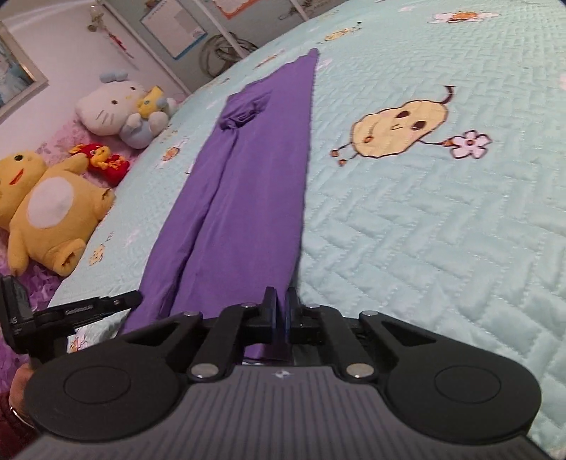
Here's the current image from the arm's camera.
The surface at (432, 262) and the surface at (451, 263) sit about 1.1 cm from each other.
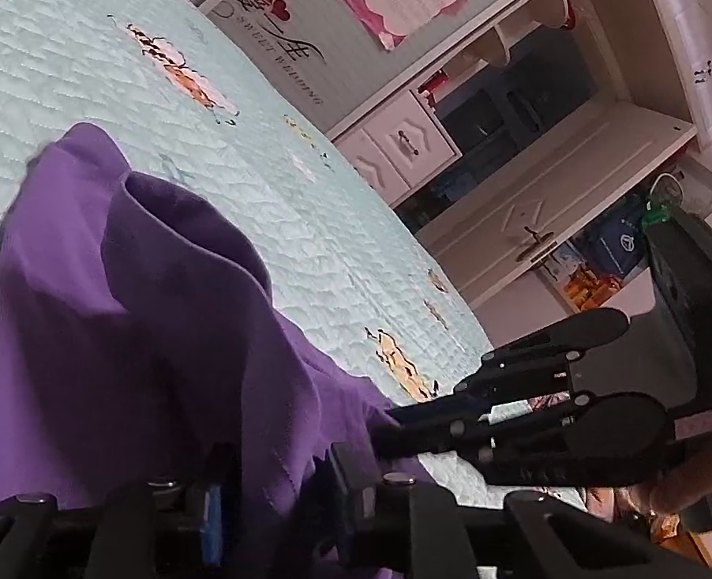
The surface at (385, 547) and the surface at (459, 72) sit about 245.2 cm from each other.
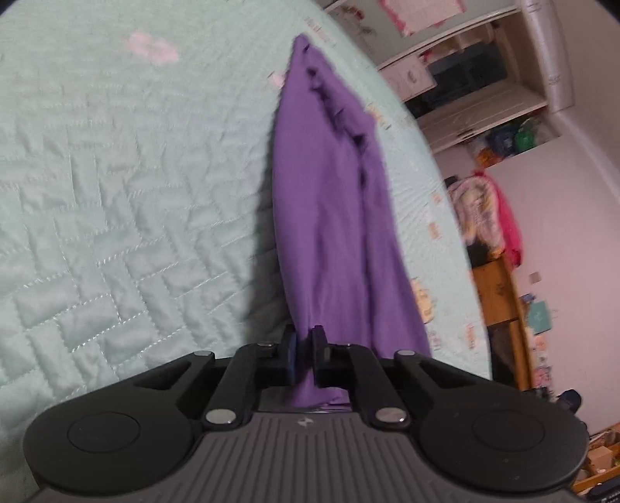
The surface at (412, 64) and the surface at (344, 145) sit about 235.9 cm from each other.
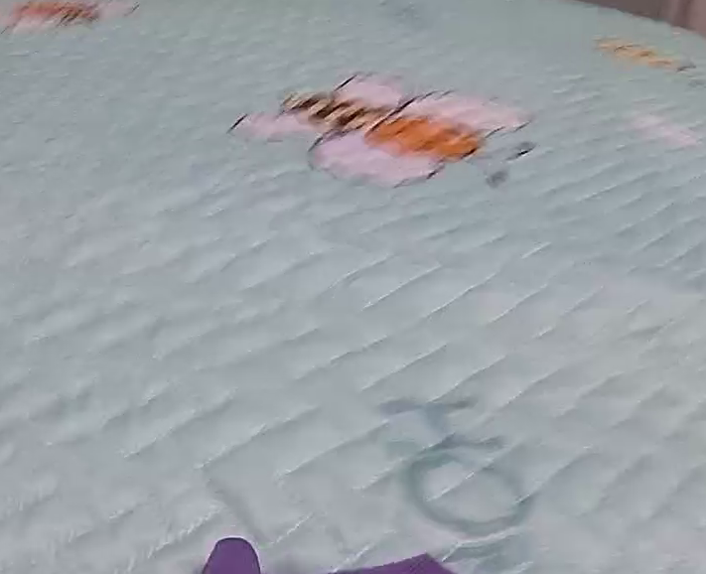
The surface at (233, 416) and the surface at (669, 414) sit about 16.0 cm from each other.
